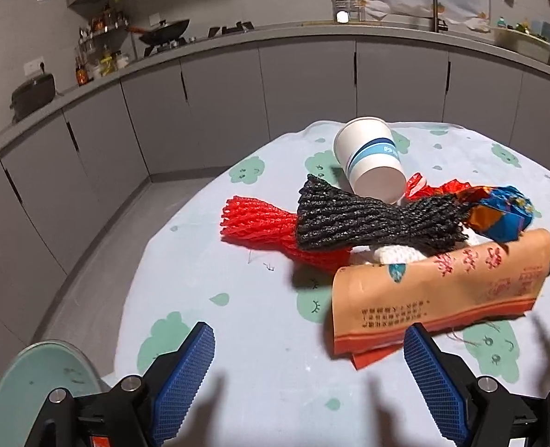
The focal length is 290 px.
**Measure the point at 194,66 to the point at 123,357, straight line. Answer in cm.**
Straight-line distance, the point at 194,66 to the point at 123,357: 139.4 centimeters.

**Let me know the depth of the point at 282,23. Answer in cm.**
The point at 282,23 lies at roughly 145.4 centimeters from the camera.

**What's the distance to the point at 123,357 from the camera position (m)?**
Measured from the camera, the point at 123,357 is 0.167 meters away.

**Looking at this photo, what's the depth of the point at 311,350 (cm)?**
In camera coordinates, the point at 311,350 has a depth of 16.1 centimeters.

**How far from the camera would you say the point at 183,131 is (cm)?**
Relative to the camera, the point at 183,131 sits at a depth of 146.1 centimeters.

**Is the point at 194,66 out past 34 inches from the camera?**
yes

